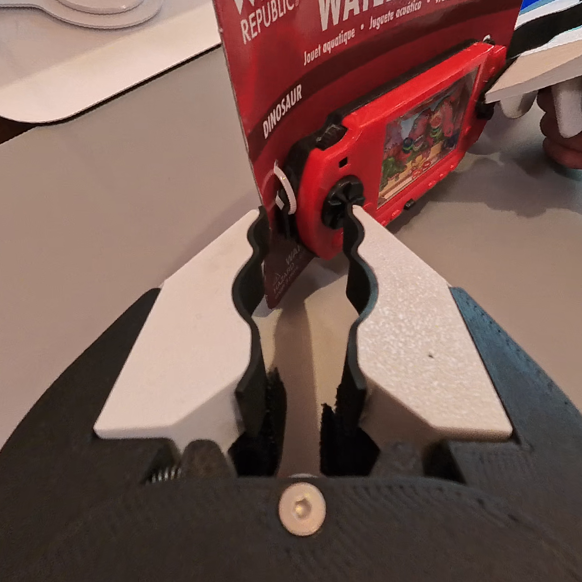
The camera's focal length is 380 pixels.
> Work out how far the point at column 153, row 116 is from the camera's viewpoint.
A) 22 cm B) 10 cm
A
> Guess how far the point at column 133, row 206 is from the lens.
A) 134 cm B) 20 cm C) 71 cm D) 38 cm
B
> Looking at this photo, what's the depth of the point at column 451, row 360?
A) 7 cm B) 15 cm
A
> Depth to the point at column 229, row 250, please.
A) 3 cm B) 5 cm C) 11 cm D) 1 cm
C
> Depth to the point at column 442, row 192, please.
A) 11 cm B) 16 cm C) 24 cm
C
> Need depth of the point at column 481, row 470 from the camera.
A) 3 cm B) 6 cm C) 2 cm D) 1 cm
B
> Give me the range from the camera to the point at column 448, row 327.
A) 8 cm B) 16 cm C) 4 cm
A
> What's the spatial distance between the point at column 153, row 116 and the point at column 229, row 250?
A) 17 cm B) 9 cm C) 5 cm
A
